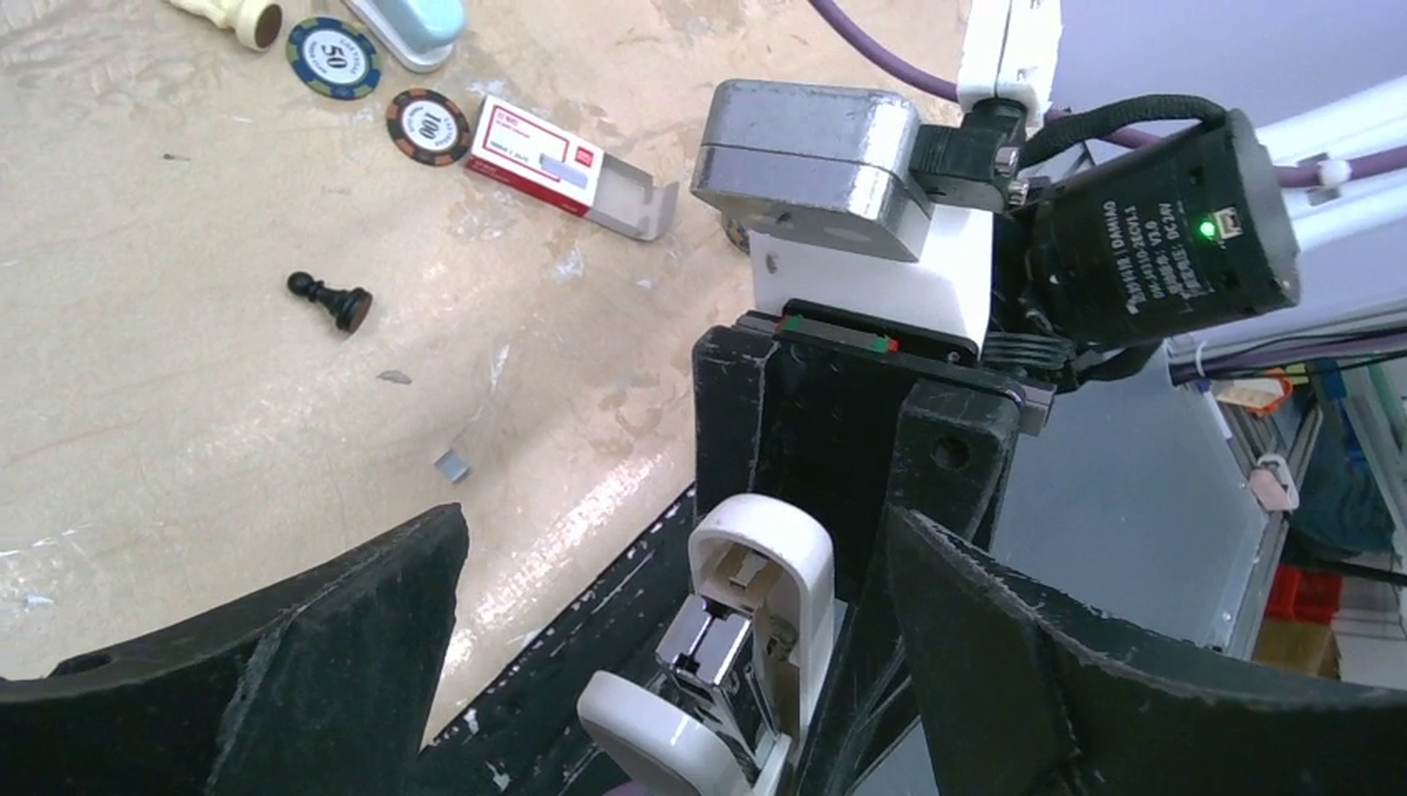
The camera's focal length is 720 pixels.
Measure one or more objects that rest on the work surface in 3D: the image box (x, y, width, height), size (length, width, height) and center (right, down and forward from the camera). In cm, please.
- black chess pawn: [287, 272, 86, 61], [3.3, 1.7, 1.9], [-16.5, -4.5, 31.6] cm
- red and white box: [466, 96, 213, 144], [11.7, 4.2, 1.6], [-6.9, -12.0, 39.6] cm

